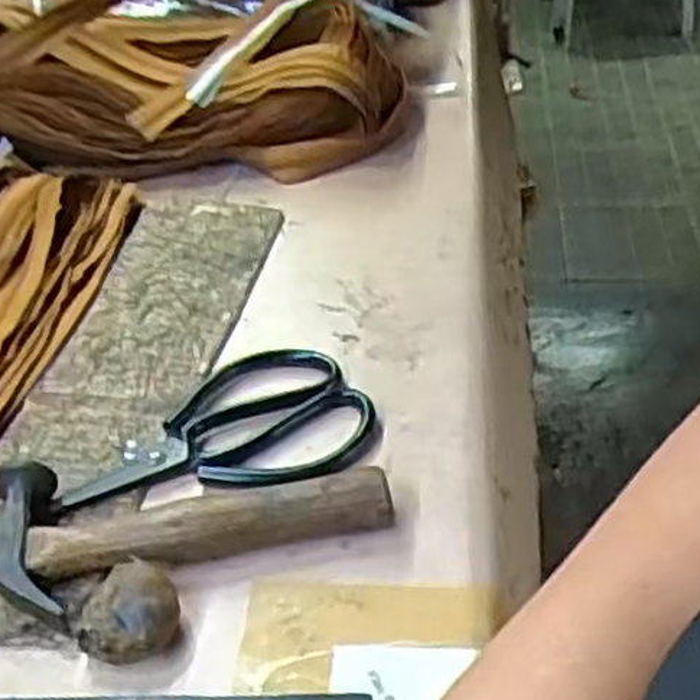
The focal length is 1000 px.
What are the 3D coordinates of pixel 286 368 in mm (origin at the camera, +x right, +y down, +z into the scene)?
(-38, 11, 599)

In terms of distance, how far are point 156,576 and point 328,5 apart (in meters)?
0.507

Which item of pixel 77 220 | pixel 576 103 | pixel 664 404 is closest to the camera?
pixel 77 220

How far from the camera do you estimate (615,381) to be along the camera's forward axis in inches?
67.50

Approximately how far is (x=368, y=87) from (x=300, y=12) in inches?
3.86

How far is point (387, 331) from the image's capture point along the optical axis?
638 mm

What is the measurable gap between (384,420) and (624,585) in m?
0.315

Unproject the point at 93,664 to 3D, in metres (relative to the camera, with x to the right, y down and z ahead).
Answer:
(-0.119, 0.145, 0.458)

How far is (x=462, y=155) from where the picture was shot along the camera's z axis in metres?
0.817

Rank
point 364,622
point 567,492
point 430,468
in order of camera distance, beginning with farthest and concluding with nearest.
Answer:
point 567,492 > point 430,468 > point 364,622

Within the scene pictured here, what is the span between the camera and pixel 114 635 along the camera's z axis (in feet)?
1.473

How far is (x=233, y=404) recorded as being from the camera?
0.577 m

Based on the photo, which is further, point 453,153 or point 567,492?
point 567,492

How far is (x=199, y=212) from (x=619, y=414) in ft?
3.525

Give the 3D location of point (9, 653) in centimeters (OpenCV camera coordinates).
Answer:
(-16.1, 14.3, 46.9)

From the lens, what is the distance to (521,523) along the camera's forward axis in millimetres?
533

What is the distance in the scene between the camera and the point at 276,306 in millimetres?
661

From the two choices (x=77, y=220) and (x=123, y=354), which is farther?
(x=77, y=220)

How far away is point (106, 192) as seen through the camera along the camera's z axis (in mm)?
736

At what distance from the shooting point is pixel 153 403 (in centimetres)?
59.3

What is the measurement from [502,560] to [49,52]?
56.5 centimetres

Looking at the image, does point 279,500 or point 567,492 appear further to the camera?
point 567,492
